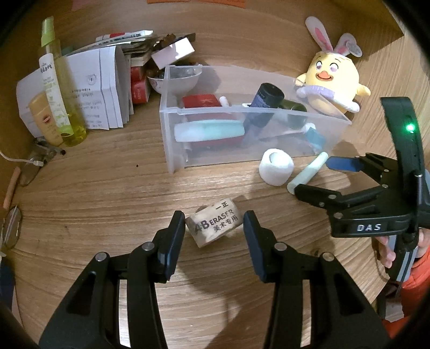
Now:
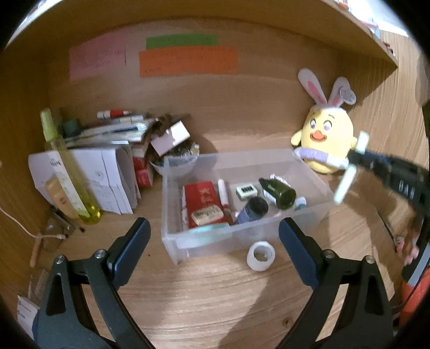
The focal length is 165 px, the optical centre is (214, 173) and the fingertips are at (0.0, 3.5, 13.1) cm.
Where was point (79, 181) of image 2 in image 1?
[68, 93]
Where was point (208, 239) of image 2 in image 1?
[215, 130]
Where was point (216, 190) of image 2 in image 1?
[219, 101]
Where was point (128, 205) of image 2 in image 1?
[118, 116]
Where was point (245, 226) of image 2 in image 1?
[261, 111]
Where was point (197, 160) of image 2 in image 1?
[200, 76]
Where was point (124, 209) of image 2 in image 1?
[114, 121]
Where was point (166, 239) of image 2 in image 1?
[164, 112]
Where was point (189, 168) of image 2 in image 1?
[191, 82]
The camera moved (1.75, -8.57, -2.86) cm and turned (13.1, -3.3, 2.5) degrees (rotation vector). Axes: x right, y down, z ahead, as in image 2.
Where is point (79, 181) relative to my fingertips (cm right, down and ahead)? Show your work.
In image 1: (68, 93)
Lens distortion: too large to triangulate
Depth by eye ≈ 20.5 cm
Right of the camera ≈ -22.3 cm
Down from the camera ≈ 1.4 cm
From the fingertips = (right, down, depth) - fingertips = (-22.3, 1.4, 20.5) - (0.0, 3.5, 13.1) = (-22.3, -2.1, 7.4) cm
Between the fingers? no
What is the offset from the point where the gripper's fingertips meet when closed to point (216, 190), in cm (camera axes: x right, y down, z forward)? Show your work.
In image 1: (219, 101)
Lens distortion: small
Corrected for the turn = (219, 101) rotated by (-13.1, 3.3, -2.5) degrees = (226, 142)
Disparity in y = 142 - 190 = -48 px
Pixels from centre = 142 - 173 = -31 px
Depth = (focal length × move down - pixels from centre × move ahead) / disparity = (165 × (-8.57) - (-31) × (-2.86)) / (-48) = (-1414.05 - 88.66) / (-48) = -1502.71 / (-48) = 31.3 cm
Right of the camera = (x - centre x) × depth / focal length = (216 - 214) × 31.3 / 165 = 0.4 cm
Down from the camera = (y - centre y) × depth / focal length = (190 - 173) × 31.3 / 165 = 3.2 cm
From the fingertips = (right, down, depth) - fingertips = (0.4, 3.2, 31.3) - (0.0, 3.5, 13.1) = (0.4, -0.3, 18.2) cm
Between the fingers? no
